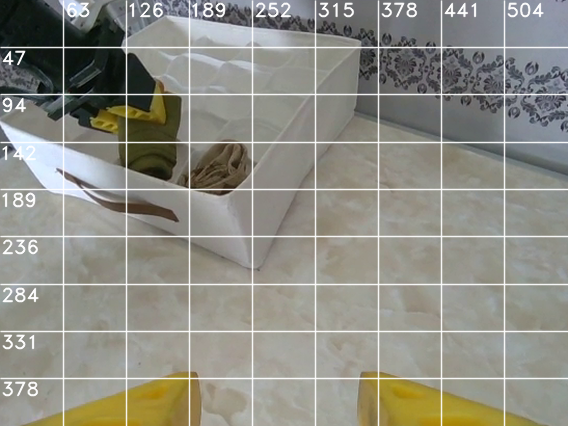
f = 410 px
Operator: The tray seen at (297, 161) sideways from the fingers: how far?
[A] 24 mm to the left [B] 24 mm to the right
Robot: B
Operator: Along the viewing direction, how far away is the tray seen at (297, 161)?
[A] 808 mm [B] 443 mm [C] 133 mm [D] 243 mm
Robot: B
